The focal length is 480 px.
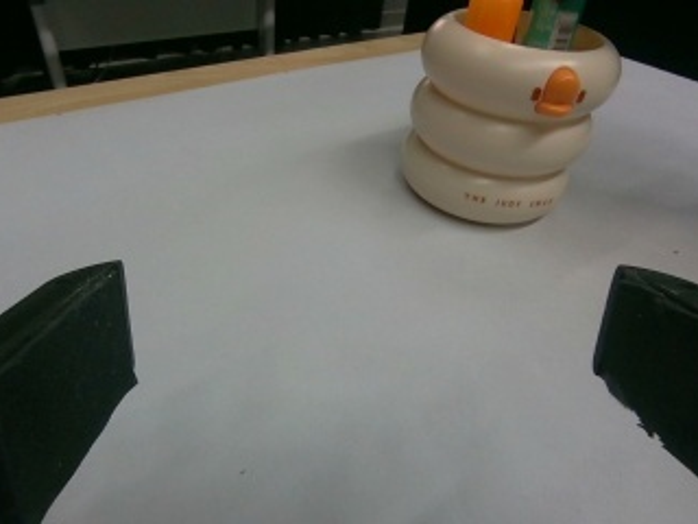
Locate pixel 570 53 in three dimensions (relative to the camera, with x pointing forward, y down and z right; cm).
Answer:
(22.8, -9.8, 10.4)

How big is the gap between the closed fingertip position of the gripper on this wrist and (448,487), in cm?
9.3

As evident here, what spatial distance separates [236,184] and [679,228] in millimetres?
280

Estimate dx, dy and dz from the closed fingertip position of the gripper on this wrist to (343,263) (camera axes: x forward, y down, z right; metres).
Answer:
(0.134, -0.007, -0.005)

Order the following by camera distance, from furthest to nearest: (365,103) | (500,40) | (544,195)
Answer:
(365,103), (544,195), (500,40)

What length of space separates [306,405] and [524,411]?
8.7 centimetres

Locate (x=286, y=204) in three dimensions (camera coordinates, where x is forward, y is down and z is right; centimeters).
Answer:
(28.3, -3.5, -3.8)

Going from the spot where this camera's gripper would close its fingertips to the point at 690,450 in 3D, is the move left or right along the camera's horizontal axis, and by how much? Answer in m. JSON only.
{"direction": "right", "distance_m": 0.048}

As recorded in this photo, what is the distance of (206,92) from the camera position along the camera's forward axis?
39.0cm

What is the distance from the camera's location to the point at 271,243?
25.3 cm

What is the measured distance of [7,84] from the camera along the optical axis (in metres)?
1.594

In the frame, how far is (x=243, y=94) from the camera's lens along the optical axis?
0.395m

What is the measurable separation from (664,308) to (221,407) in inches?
5.83

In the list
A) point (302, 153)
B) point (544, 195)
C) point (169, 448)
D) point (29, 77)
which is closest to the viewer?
point (169, 448)

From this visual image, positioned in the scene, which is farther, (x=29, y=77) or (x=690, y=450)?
(x=29, y=77)

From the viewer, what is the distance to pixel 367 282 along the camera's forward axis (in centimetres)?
23.9

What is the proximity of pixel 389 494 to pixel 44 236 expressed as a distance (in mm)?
208

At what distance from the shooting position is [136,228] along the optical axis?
24.9 cm

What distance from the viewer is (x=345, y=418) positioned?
0.594ft

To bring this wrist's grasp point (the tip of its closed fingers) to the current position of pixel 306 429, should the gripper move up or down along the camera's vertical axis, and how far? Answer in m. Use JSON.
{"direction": "down", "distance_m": 0.054}

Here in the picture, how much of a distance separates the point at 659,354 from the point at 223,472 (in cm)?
13.6

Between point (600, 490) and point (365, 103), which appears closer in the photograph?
point (600, 490)

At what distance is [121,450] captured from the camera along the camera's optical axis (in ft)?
0.523

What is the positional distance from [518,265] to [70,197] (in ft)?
0.837

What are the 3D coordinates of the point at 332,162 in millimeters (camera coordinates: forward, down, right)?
(326, -68, -12)

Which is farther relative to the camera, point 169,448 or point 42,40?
point 42,40

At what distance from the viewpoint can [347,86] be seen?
17.04 inches
